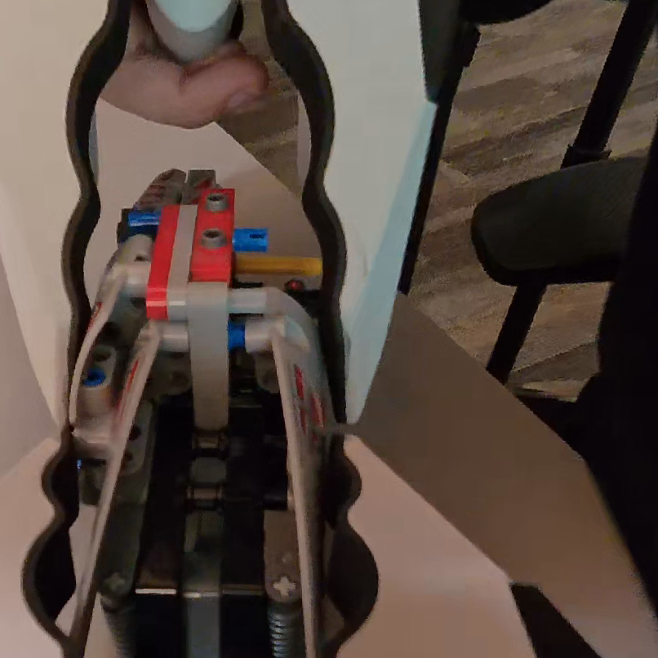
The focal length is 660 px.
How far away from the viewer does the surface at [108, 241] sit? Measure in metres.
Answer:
0.311 metres
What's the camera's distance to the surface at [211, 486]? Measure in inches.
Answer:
5.1 inches
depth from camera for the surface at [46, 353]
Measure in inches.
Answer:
5.3 inches
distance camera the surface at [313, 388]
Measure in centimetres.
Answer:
13.7 centimetres
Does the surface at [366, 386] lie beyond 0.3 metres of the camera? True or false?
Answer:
false
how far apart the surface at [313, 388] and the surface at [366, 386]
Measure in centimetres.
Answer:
1.9 centimetres
